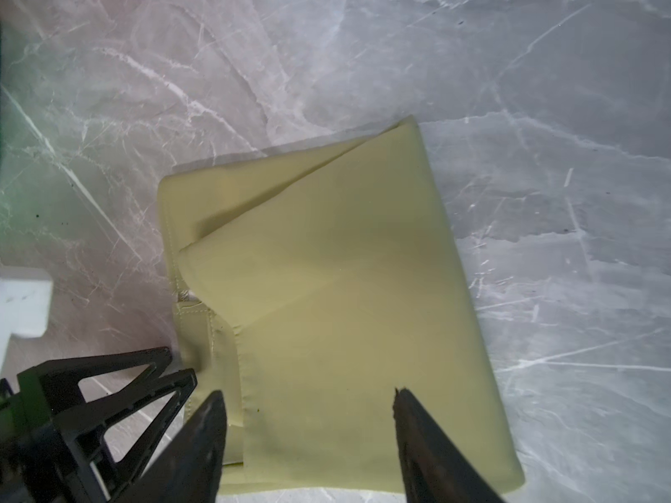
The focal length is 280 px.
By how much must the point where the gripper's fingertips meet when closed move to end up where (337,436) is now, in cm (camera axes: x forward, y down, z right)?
(8.9, 6.2, 0.9)

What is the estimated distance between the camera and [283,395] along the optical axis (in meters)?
0.192

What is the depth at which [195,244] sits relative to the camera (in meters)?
0.188

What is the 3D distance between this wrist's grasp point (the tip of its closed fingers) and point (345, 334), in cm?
9.8

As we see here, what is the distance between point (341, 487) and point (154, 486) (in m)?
0.159

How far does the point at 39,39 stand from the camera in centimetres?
26.5

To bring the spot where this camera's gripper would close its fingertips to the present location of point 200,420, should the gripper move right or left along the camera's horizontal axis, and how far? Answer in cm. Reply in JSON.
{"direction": "left", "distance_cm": 3.0}

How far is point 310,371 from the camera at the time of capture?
0.193 m

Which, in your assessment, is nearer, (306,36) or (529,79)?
(529,79)

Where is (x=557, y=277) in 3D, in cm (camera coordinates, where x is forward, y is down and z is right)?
(19.3, 1.5, 13.9)

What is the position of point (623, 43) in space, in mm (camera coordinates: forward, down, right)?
(192, -122, 179)

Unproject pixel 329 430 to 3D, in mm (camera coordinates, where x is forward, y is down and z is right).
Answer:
(185, 108, -5)

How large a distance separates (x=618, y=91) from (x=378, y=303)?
0.637ft

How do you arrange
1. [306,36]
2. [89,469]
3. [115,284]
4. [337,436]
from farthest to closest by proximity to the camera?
[115,284] > [306,36] > [337,436] > [89,469]

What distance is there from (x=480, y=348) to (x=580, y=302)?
0.066 m

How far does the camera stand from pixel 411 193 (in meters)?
0.198

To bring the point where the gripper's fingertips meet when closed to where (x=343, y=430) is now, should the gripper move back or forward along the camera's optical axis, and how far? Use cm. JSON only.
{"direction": "forward", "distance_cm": 8.9}

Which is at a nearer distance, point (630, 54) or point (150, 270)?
point (630, 54)

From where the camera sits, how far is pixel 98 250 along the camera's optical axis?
0.246 m

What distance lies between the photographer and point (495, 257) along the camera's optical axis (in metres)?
0.198

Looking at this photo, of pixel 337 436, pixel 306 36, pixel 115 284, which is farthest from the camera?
pixel 115 284

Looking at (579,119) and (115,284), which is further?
(115,284)

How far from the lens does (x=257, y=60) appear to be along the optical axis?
0.748 feet

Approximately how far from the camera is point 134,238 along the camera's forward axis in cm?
24.1

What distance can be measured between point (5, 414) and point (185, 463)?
0.170 m

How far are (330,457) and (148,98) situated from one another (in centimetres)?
31.1

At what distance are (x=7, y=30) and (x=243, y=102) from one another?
1.005ft
